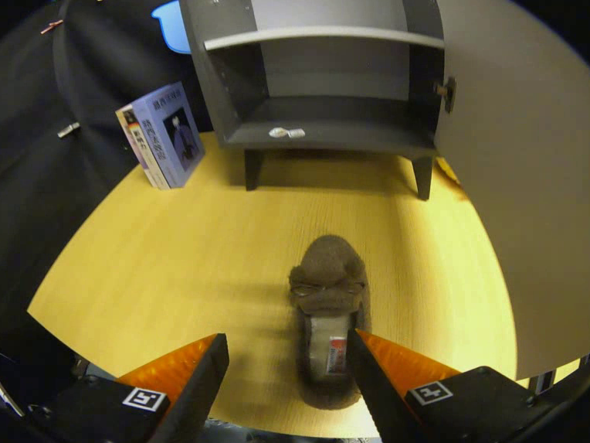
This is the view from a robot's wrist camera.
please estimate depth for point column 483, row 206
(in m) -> It's about 0.202 m away.
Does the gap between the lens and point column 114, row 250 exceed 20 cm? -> yes
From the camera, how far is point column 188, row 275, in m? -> Around 0.366 m.
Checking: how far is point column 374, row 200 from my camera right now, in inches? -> I'd say 16.9 in.
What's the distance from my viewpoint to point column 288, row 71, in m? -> Approximately 0.530 m.
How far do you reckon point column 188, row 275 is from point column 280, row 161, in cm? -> That's roughly 36.4 cm.
